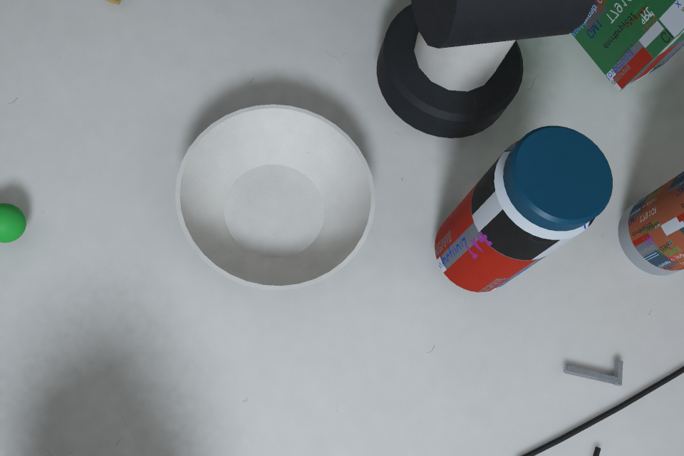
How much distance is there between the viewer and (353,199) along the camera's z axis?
48.1 cm

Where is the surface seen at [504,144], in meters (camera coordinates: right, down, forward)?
(0.127, -0.065, 0.537)

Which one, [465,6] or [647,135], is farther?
[647,135]

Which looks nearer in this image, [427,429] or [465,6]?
[465,6]

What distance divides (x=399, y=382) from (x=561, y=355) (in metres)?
0.120

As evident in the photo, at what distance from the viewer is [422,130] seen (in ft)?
1.715

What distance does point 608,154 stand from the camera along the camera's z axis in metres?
0.547

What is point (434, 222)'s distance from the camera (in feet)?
1.663

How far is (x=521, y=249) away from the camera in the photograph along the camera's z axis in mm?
394

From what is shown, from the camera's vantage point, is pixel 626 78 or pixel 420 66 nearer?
pixel 420 66

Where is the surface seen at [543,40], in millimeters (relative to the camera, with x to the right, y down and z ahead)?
(168, -156, 574)

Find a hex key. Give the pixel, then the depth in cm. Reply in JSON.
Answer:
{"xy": [598, 375], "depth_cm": 48.1}

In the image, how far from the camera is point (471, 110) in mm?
502

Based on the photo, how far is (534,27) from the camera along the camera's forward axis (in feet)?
1.379

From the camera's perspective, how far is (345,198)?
48.6cm

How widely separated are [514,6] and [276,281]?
22.3cm

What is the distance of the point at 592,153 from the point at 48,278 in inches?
13.67

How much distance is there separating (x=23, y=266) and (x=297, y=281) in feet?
0.597
